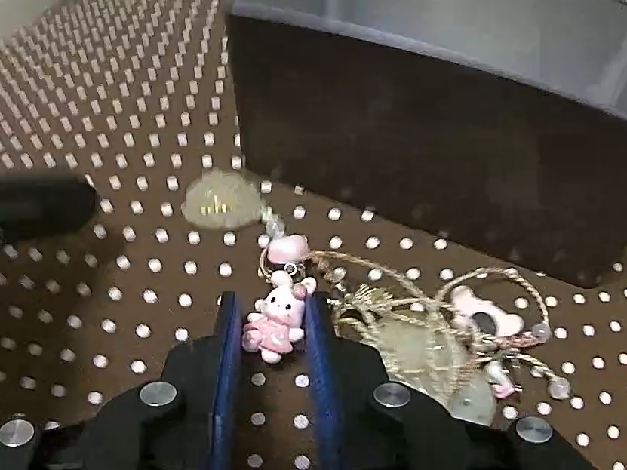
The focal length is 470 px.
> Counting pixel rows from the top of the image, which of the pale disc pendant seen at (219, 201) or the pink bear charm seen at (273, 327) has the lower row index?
The pale disc pendant
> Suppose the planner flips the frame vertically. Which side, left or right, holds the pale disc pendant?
Left
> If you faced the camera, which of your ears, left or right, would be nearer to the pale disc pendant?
Right
